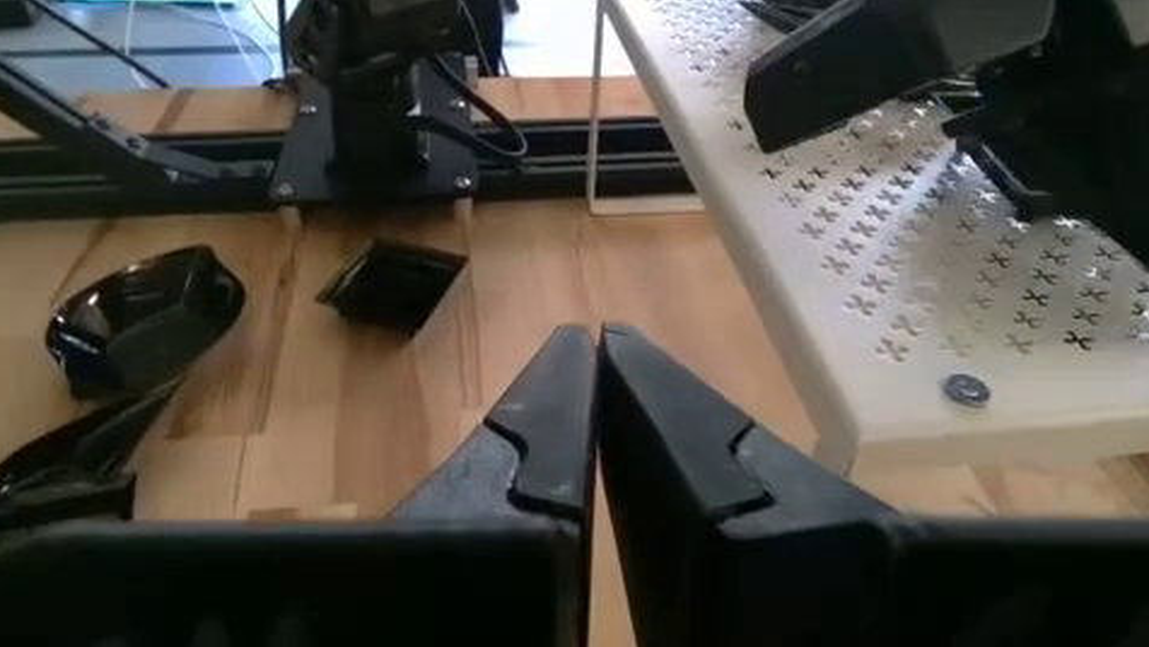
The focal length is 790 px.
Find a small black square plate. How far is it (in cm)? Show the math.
Location: (385, 293)
Opposite edges: (339, 273), (443, 296)
Size in pixels = sqrt((443 - 339)**2 + (296 - 273)**2) = 107 px
Real size ~ 6.0 cm
Distance = focal length * real size / size in pixels = 790 * 6.0 / 107 = 44.3 cm
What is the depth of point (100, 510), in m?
0.299
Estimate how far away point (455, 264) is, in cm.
43.1
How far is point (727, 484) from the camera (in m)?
0.063
